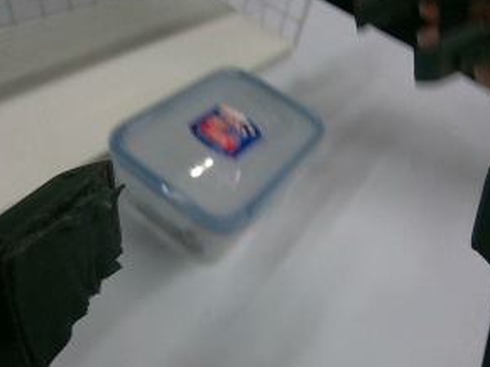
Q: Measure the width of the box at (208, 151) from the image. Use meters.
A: That'd be about 0.124 meters.
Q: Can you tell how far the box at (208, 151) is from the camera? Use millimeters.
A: Maybe 209 millimeters.
